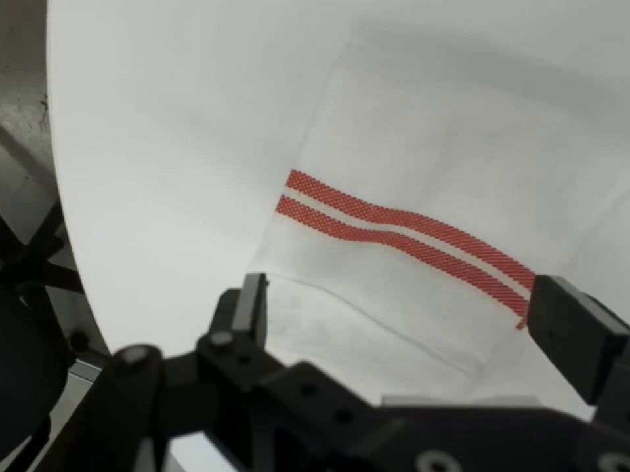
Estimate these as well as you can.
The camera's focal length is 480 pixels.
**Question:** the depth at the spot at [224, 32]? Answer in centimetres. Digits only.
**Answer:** 23.8

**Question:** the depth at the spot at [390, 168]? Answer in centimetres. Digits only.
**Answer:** 25.1

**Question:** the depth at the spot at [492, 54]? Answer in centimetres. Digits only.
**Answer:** 22.1

